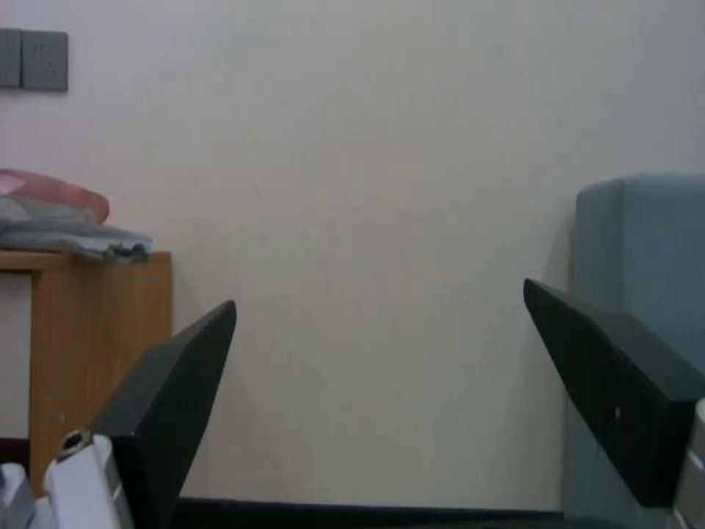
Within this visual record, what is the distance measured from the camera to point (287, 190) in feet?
2.44

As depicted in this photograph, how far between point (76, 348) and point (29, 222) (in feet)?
0.44

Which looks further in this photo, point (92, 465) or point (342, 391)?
point (342, 391)

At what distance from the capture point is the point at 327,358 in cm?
75.7

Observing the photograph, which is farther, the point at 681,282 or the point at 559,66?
the point at 559,66

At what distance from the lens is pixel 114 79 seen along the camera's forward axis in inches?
28.64

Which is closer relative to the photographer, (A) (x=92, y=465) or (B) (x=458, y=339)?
(A) (x=92, y=465)

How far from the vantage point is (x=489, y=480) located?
0.78m

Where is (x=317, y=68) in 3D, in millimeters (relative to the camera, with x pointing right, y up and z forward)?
(-71, 307, 737)

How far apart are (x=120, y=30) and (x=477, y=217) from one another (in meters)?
0.79

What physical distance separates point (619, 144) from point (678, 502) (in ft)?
2.89

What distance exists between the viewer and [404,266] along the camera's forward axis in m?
0.76

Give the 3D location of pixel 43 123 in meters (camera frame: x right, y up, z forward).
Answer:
(-0.632, 0.220, 0.726)

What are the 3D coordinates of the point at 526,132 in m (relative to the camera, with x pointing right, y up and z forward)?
(0.369, 0.213, 0.750)

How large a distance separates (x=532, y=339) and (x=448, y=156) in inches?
13.68

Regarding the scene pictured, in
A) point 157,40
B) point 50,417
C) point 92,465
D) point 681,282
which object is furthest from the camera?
point 157,40

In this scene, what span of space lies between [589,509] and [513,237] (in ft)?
1.35

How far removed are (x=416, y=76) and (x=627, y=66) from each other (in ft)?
1.49

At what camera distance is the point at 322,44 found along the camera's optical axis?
0.73m

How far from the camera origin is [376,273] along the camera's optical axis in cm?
75.4

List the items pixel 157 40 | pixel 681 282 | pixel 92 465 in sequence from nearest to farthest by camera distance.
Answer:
pixel 92 465 < pixel 681 282 < pixel 157 40

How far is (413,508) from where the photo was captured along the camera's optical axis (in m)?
0.77

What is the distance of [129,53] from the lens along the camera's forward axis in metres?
0.73
